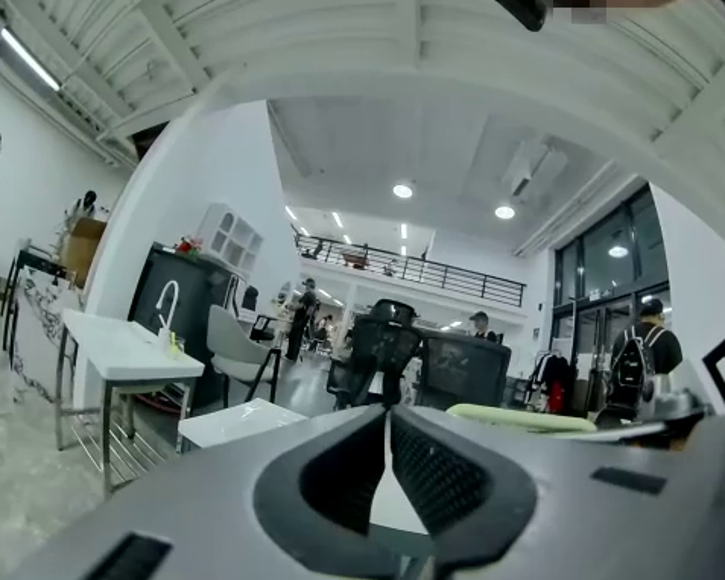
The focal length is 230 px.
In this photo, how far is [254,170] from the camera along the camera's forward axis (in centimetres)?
315.6

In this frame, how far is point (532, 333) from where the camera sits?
5121 mm

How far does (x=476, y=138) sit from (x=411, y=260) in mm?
3766

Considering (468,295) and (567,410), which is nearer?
(567,410)

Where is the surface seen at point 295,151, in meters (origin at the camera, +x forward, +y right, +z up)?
(6.494, -2.152, 4.323)

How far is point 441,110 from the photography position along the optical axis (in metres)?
4.049

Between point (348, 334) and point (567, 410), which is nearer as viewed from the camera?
point (567, 410)

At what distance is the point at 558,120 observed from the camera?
91.9 centimetres

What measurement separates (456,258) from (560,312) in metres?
3.264

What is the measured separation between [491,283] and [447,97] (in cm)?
610.2

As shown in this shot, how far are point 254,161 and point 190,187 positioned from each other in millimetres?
1205

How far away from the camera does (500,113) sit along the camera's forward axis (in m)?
1.069

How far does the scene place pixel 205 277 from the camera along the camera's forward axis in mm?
1379

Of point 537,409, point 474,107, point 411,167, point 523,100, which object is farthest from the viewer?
point 411,167

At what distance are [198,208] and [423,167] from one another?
215.28 inches

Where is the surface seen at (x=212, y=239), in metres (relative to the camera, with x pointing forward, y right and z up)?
(2.548, -1.837, 0.616)

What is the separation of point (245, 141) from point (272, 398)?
328.8 cm

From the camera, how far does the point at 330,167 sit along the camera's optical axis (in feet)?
22.239

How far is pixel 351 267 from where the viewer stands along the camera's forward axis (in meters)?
7.038

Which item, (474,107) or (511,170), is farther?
(511,170)

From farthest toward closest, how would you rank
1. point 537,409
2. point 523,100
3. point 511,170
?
point 511,170 > point 537,409 > point 523,100

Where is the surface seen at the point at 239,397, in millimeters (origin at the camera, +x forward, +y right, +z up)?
(1904, -1152, -978)

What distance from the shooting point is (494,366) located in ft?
3.312
